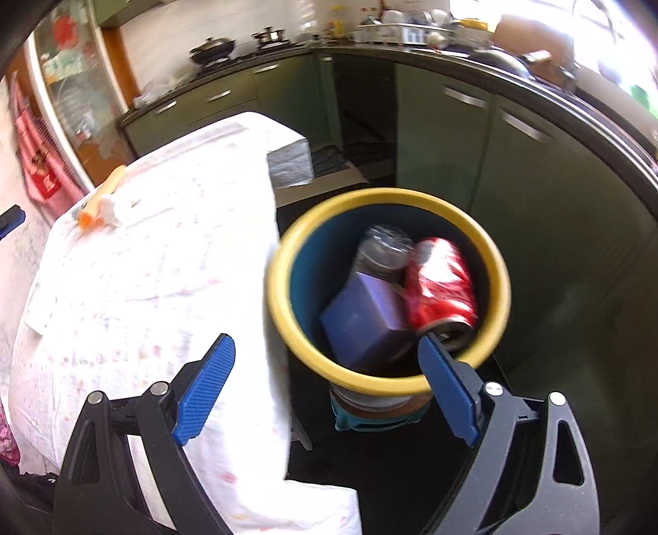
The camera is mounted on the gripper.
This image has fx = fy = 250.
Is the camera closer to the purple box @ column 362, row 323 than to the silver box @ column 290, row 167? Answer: Yep.
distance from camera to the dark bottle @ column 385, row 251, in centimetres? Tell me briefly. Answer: Roughly 28.2 centimeters.
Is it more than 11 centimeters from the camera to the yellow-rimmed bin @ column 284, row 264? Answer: Yep.
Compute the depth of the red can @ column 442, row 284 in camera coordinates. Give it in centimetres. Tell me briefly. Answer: Somewhere near 21.9 centimeters.
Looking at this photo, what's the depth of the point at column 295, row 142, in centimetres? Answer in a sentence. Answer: I'd say 49.2 centimeters.
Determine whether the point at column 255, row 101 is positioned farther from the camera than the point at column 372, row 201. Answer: Yep.
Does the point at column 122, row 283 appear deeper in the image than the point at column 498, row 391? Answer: Yep.
